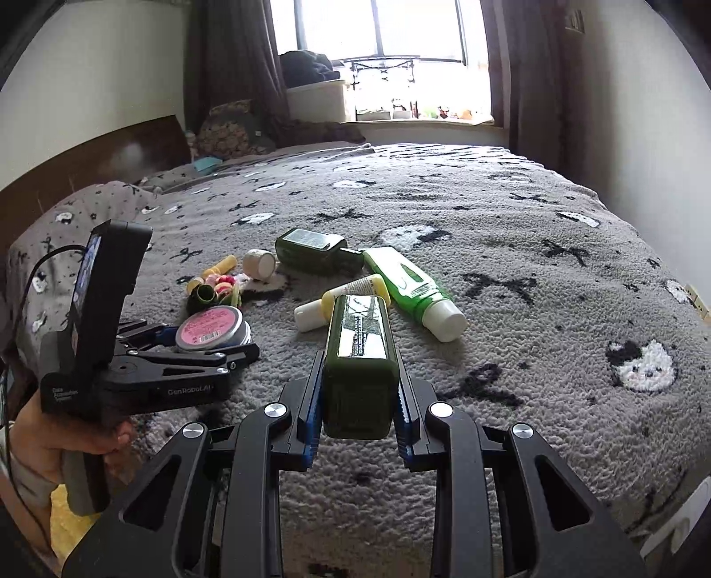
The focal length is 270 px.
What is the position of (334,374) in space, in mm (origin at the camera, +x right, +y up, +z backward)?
(-6, -26, -85)

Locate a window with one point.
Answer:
[390, 58]

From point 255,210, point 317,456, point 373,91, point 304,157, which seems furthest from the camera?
point 373,91

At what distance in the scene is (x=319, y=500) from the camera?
4.65 inches

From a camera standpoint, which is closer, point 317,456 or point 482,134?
point 317,456

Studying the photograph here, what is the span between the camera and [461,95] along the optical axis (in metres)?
1.720

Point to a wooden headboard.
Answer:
(89, 165)

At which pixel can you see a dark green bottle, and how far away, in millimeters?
[359,352], 90 millimeters

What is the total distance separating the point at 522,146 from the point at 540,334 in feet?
5.219

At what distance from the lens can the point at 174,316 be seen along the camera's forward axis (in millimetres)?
264

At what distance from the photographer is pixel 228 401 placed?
0.557ft

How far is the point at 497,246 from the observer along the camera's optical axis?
0.314 m

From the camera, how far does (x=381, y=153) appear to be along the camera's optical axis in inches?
38.08

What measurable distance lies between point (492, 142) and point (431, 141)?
392 millimetres

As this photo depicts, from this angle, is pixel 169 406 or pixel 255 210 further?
pixel 255 210

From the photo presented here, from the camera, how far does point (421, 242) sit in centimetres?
33.5

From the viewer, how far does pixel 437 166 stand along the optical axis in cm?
65.7

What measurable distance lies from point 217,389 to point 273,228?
0.340 metres

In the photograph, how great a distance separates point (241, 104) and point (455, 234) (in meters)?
1.796

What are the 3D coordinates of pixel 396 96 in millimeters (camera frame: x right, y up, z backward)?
(316, 1486, -1673)
